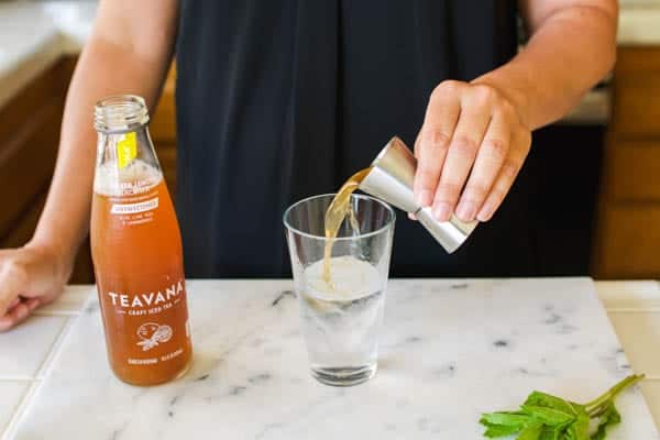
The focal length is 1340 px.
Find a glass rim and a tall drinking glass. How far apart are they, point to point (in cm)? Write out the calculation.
Glass rim: at (340, 238), depth ≈ 96.3 cm
Tall drinking glass: at (345, 287), depth ≈ 96.7 cm
Difference in the image plane ≈ 3.6 cm
Depth difference = 96.7 - 96.3 = 0.4 cm
Total distance = sqrt(difference in the image plane^2 + depth difference^2) = sqrt(3.6^2 + 0.4^2) = 3.6 cm
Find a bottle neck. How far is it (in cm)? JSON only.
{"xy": [120, 114], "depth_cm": 92.4}
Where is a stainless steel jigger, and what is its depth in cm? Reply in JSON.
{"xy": [403, 197], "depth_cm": 95.9}
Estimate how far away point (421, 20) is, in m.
1.213
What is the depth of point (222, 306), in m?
1.093
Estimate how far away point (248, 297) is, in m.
1.105
